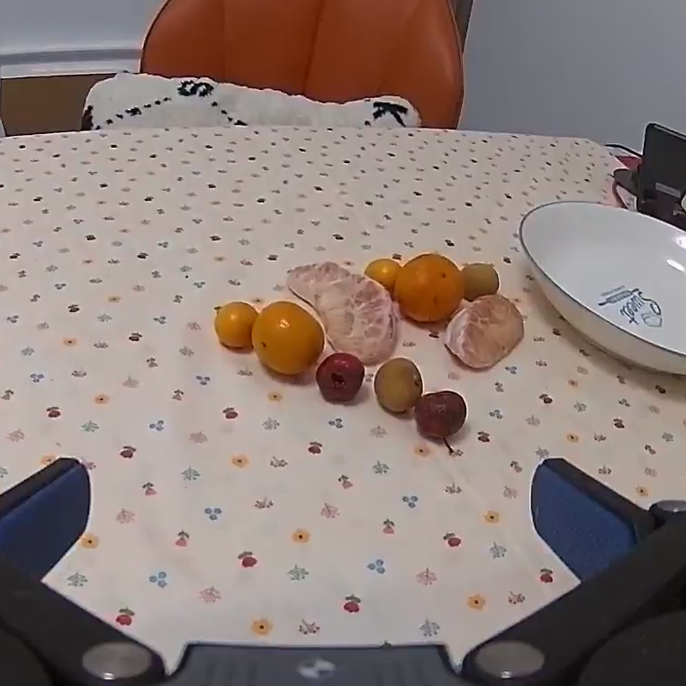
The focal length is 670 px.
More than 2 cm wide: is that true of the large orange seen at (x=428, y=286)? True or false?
true
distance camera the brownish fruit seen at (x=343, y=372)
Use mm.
339 mm
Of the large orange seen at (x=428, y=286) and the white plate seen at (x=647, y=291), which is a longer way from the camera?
the white plate
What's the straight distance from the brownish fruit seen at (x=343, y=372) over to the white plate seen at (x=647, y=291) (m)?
0.281 m
